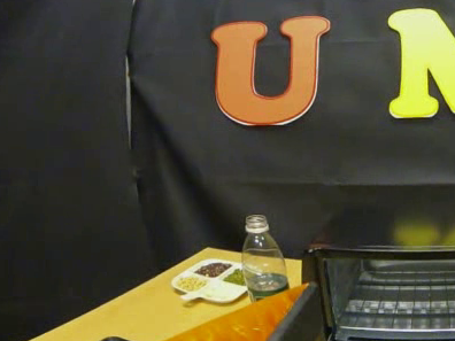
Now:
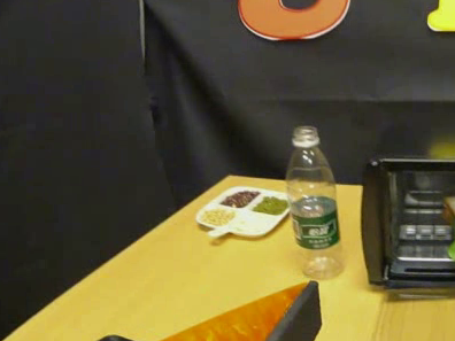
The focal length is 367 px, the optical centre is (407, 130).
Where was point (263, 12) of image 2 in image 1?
[238, 97]
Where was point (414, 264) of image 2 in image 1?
[357, 333]
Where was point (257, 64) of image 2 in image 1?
[232, 147]
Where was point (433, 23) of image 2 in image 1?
[395, 110]
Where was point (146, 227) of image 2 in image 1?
[129, 288]
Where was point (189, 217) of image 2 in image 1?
[165, 281]
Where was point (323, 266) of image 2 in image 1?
hidden
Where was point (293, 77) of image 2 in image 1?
[265, 159]
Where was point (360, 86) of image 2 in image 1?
[326, 169]
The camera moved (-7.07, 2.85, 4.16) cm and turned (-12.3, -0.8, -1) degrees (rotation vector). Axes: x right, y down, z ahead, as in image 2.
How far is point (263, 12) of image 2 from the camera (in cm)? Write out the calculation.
Match in image 1: (238, 97)
Lens distortion: too large to triangulate
Depth by eye: about 75.6 cm
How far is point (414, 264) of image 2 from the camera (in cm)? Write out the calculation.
Match in image 1: (357, 333)
Lens distortion: too large to triangulate
Depth by eye: about 40.7 cm
